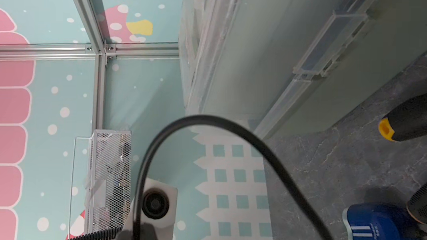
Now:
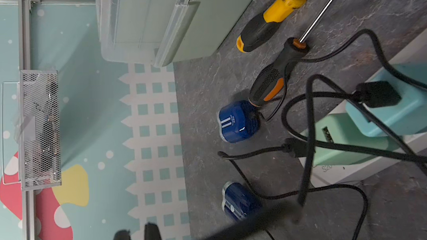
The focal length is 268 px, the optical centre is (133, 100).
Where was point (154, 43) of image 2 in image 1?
[252, 116]
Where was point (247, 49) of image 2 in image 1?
[398, 138]
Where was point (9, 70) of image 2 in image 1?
[82, 124]
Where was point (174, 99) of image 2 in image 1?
[259, 166]
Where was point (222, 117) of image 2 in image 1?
[352, 221]
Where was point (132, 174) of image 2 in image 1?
out of view
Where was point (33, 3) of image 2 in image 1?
[109, 58]
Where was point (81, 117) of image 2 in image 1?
[151, 178]
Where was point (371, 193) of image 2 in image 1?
out of view
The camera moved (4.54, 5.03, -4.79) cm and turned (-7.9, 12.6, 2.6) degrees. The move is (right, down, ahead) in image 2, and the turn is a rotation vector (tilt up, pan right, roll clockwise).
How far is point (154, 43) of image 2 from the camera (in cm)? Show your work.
In image 1: (252, 116)
Lens distortion: small, but non-square pixels can throw off triangulation
Depth by eye ~ 45.3 cm
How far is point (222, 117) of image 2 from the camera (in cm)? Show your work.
In image 1: (352, 221)
Lens distortion: small, but non-square pixels can throw off triangulation
Depth by eye ~ 43.0 cm
